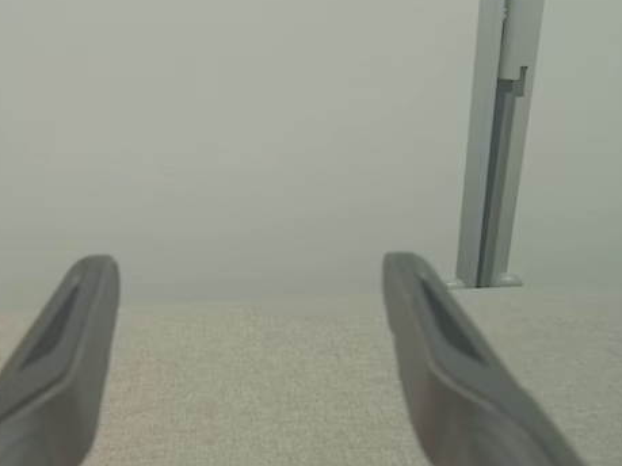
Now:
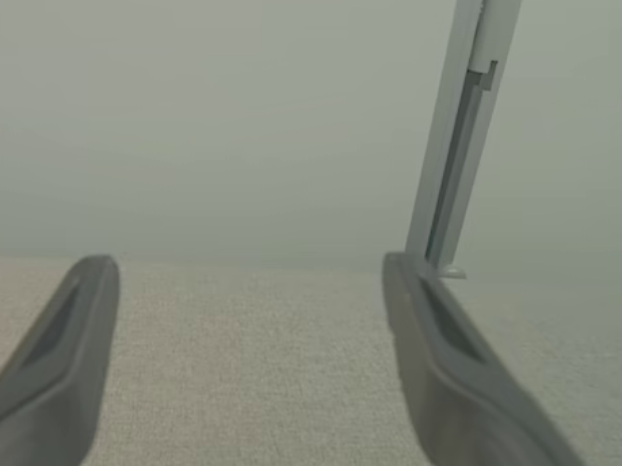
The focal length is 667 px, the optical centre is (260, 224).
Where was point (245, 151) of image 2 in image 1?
[287, 182]
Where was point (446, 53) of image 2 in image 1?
[474, 62]
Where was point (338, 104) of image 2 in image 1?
[372, 128]
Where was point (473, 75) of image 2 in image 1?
[504, 82]
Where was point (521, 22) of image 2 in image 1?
[545, 25]
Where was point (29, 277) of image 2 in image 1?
hidden
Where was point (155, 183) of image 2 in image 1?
[203, 223]
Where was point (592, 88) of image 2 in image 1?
out of view
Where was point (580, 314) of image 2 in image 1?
out of view
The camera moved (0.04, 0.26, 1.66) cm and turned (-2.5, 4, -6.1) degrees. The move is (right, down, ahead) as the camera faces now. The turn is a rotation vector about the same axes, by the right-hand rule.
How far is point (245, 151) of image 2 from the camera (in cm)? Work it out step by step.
Same point in image 1: (287, 182)
Lens distortion: small
With the camera's turn undone = (287, 182) rotated by (2.5, -4, 6.1) degrees = (246, 153)
Shift in y = 153 - 151 = 2 px, too small to triangulate
Estimated depth ~ 74.7 cm
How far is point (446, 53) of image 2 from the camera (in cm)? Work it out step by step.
Same point in image 1: (474, 62)
Lens distortion: small
With the camera's turn undone = (474, 62) rotated by (2.5, -4, 6.1) degrees = (443, 56)
Shift in x = 443 - 446 = -3 px, too small to triangulate
Estimated depth ~ 73.5 cm
